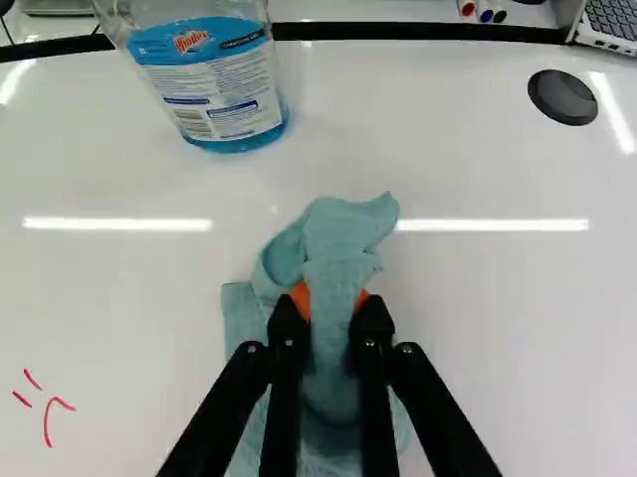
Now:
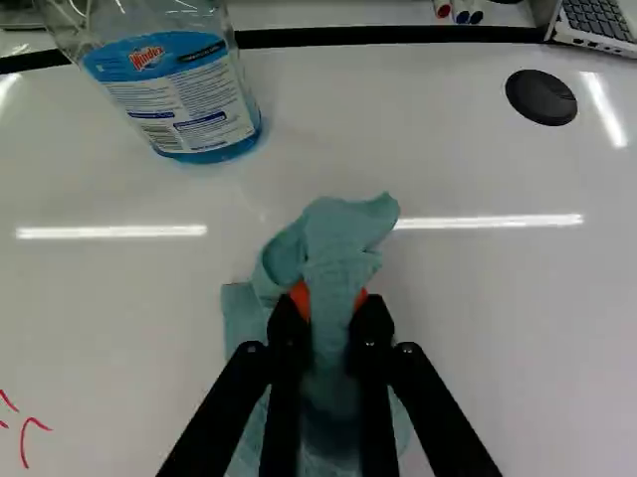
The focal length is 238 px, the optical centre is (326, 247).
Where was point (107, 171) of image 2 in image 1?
[136, 156]
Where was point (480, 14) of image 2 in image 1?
[503, 13]
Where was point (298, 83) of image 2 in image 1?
[323, 76]
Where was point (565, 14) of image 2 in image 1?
[587, 16]
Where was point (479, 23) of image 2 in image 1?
[502, 22]
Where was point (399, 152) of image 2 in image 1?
[423, 146]
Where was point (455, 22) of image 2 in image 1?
[478, 20]
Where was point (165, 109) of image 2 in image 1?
[201, 96]
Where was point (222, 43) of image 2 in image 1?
[262, 31]
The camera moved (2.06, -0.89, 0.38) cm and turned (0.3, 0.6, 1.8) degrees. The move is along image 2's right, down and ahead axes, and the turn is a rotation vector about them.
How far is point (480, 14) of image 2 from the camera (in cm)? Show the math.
Match in image 1: (503, 13)
Lens distortion: too large to triangulate
Depth by eye ≈ 30.1 cm
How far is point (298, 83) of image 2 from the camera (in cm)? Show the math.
Match in image 1: (323, 76)
Lens distortion: small
Corrected for the turn = (323, 76) rotated by (-0.3, -0.6, -1.8) degrees = (315, 78)
Shift in x = 315 − 298 = 17 px
Pixels from centre = 315 − 326 = -11 px
Depth = (focal length × move right − pixels from centre × move ahead) ÷ shift = (238 × 2.06 − (-11) × 0.38) ÷ 17 = (490.28 − (-4.18)) ÷ 17 = 494.46 ÷ 17 = 29.1 cm
